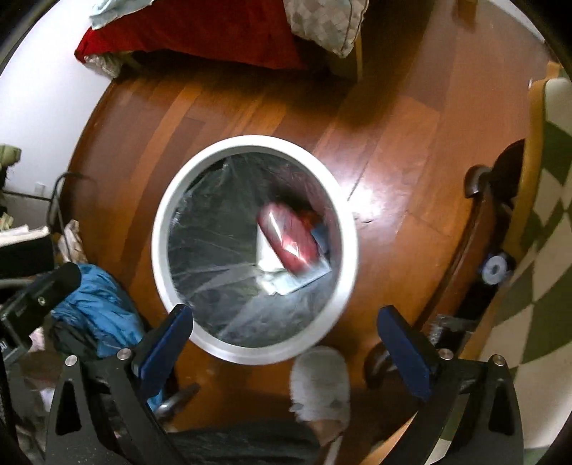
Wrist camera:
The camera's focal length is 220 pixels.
Determine whether the spot at <387, 406> or the spot at <202, 284> is closer to the camera. spot at <202, 284>
Please give distance of the spot at <160, 312> from the spot at <202, 284>. (Unit: cm) Digits only. 40.4
Give me the range from the camera to the spot at <415, 264>. (Unit: cm) Digits only. 39.4
Depth reading at the spot at <151, 217>, in cm? Digits only. 59.5
Estimate depth: the spot at <291, 93>. (Unit: cm) Digits only. 50.5
How far does the camera sit from the spot at <160, 312>, in cm? Digits only. 55.5
What's the distance from my viewpoint to the spot at <292, 360>, in cm? Digits only. 43.9
Work out how far the spot at <292, 360> is from the spot at <415, 264>. (Unit: cm) Digits only. 33.8
